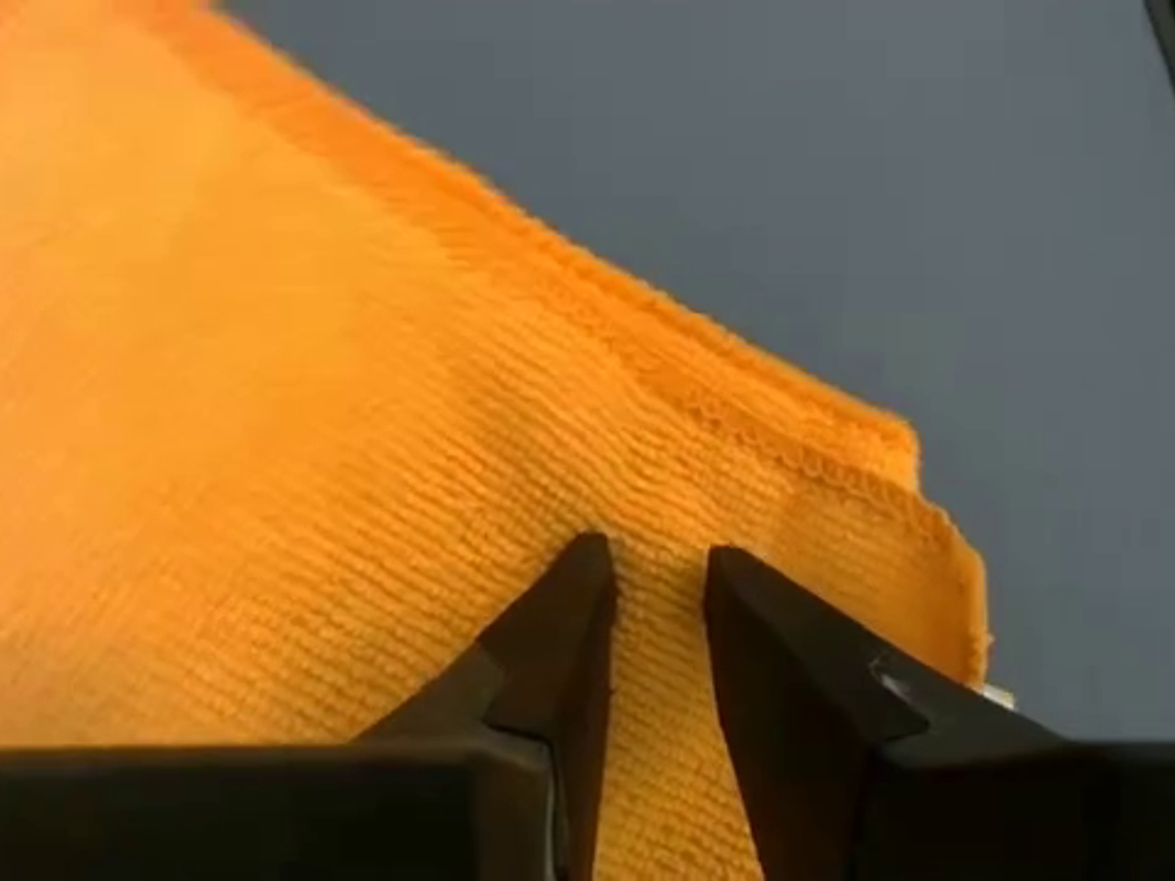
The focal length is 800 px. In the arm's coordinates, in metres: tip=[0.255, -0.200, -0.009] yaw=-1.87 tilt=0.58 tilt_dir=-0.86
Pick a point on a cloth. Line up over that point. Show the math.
Cloth: at (233, 395)
Going straight down, the gripper lands at: (651, 585)
Gap right in the image ≈ -0.056 m
Gap up in the image ≈ 0.026 m
Image right, in the arm's axes = (cos(yaw), sin(yaw)) = (cos(-1.87), sin(-1.87)) = (-0.295, -0.956)
Image up, in the arm's axes = (-sin(yaw), cos(yaw)) = (0.956, -0.295)
Move = gap right · image right + gap up · image up = -0.056 · (-0.295, -0.956) + 0.026 · (0.956, -0.295) = (0.041, 0.046) m
Goal = tip + move = (0.255, -0.200) + (0.041, 0.046) = (0.296, -0.154) m
Length of the move = √(0.041² + 0.046²) = 0.062 m
Lined up before the move (within 0.02 m)? 0.062 ≥ 0.02, so no
